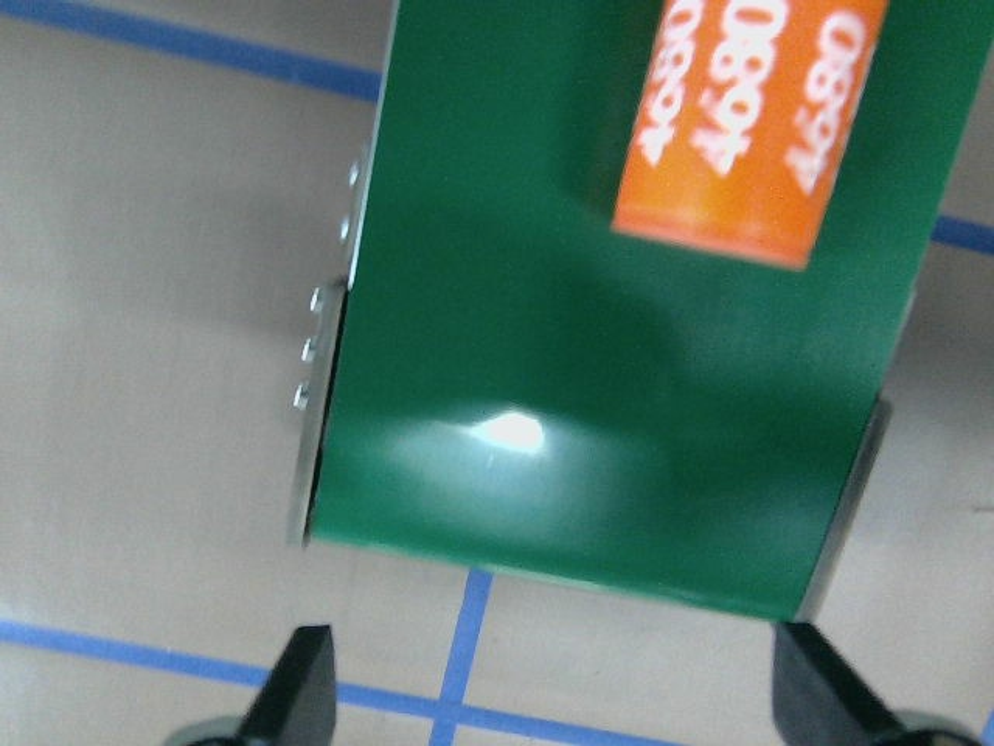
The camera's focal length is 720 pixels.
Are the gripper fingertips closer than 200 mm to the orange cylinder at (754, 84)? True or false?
true
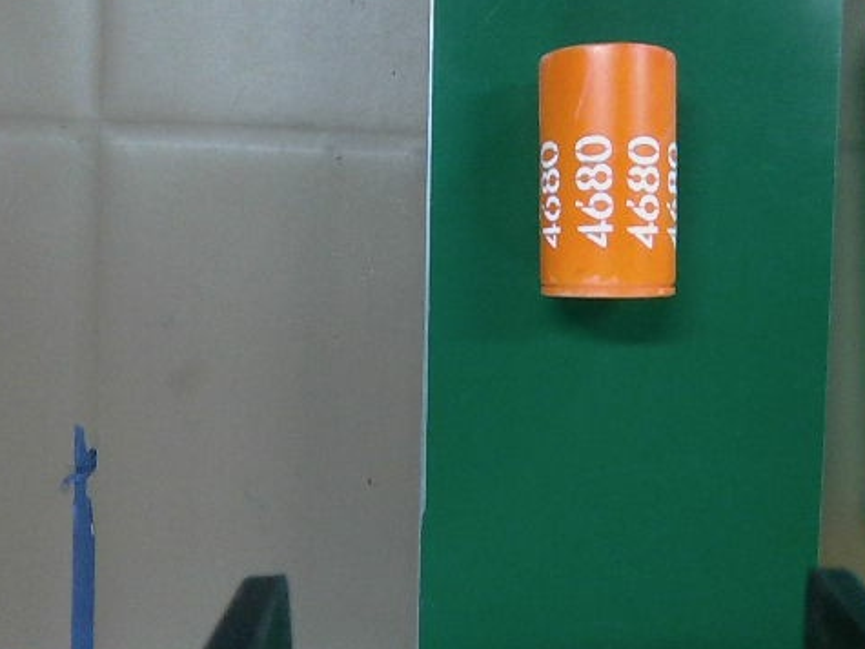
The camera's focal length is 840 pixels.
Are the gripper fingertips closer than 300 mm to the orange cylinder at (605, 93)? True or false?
true
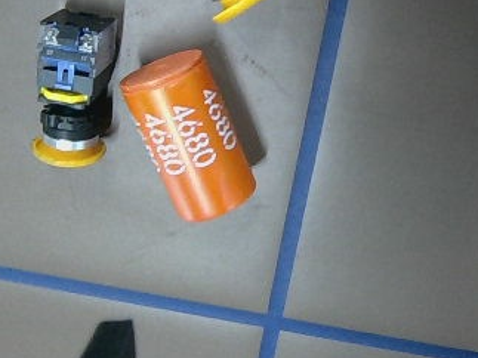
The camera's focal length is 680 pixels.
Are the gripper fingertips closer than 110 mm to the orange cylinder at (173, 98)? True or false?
false
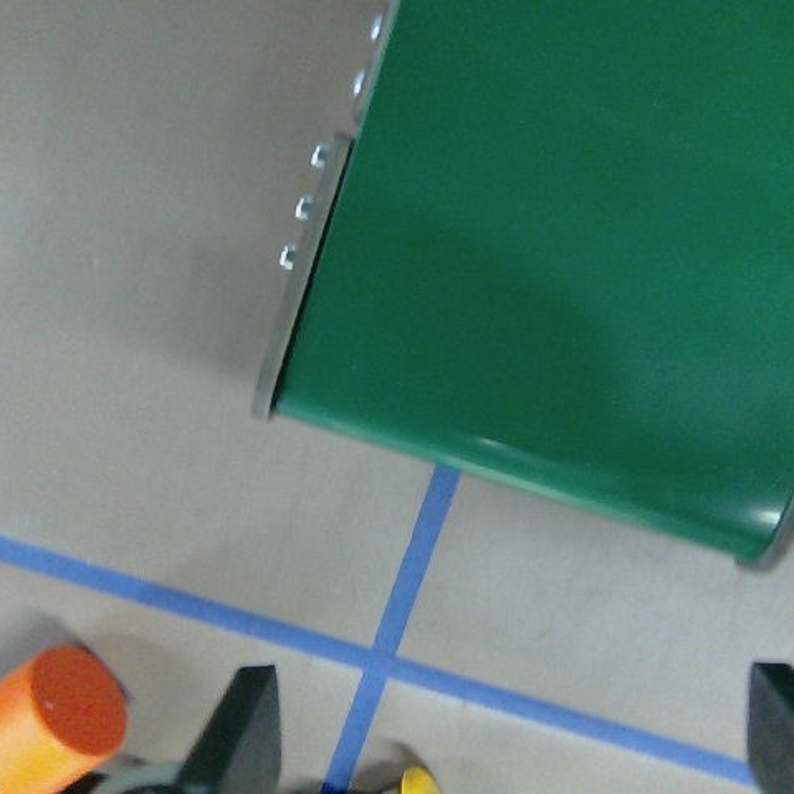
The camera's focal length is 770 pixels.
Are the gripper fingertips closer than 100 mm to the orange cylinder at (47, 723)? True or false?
false
